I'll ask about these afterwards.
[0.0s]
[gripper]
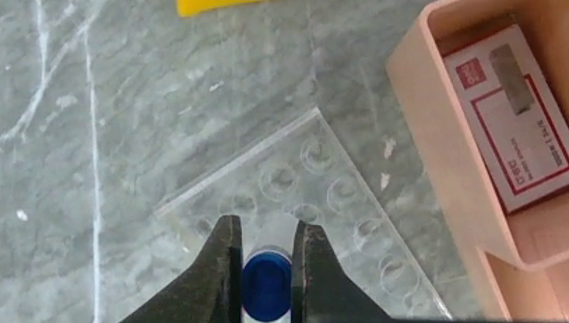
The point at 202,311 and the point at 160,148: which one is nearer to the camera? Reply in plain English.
The point at 202,311 is closest.
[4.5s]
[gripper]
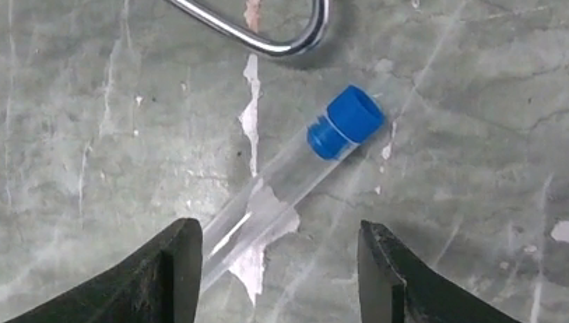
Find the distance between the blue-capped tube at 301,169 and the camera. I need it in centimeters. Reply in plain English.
Estimated at 16.3 cm.
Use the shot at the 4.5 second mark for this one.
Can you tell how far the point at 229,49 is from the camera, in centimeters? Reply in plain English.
I'd estimate 15.7 cm.
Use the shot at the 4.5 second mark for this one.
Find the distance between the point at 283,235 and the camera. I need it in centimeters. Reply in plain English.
Approximately 17.1 cm.
